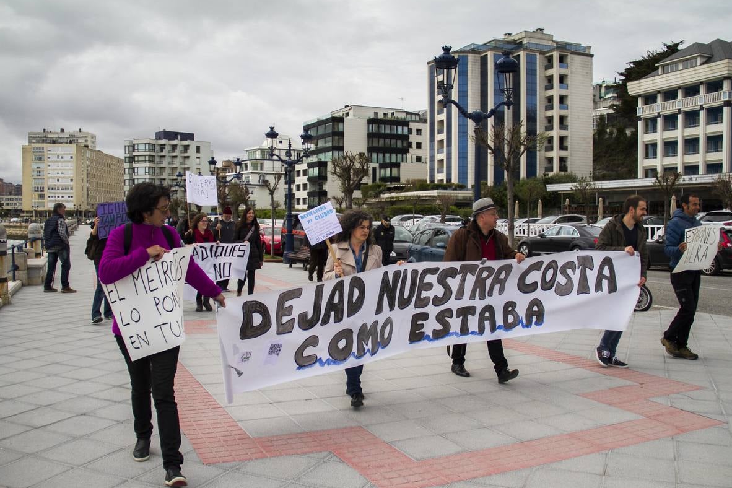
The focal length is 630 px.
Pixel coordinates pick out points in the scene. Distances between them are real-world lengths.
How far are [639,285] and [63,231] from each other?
12.0 metres

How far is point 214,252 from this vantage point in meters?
11.8

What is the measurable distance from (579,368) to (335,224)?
3.41 meters

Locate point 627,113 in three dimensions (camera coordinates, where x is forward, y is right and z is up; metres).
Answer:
(74.25, 30.82, 15.35)

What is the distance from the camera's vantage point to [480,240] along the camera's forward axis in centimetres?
649

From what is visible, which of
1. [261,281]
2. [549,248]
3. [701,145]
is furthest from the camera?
[701,145]

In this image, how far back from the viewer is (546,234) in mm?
23142

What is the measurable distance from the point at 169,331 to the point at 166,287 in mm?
310

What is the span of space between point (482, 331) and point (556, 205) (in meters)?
63.2

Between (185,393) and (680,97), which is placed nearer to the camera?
(185,393)

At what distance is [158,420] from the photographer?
400 cm

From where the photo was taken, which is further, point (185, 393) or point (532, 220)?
point (532, 220)

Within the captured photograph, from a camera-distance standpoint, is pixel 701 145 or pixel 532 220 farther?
pixel 701 145

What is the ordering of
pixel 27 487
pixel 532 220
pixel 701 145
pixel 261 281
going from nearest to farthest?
pixel 27 487
pixel 261 281
pixel 532 220
pixel 701 145

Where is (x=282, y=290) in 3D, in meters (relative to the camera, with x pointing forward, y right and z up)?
(5.19, -0.69, -0.39)

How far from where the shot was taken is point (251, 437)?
4776 mm

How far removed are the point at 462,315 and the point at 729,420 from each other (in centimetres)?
239

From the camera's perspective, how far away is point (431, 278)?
6.05m

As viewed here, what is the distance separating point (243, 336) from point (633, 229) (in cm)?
471

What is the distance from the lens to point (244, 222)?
41.0 feet

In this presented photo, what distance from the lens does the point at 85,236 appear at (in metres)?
60.7

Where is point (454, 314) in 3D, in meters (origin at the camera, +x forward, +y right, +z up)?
(6.13, 0.86, -0.69)

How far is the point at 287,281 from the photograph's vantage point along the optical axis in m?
17.0
